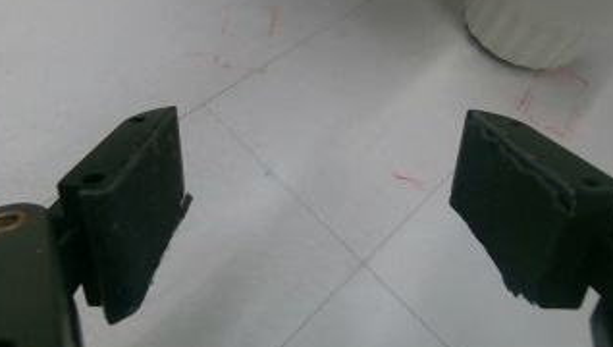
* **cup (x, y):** (558,2)
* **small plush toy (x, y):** Small plush toy not found
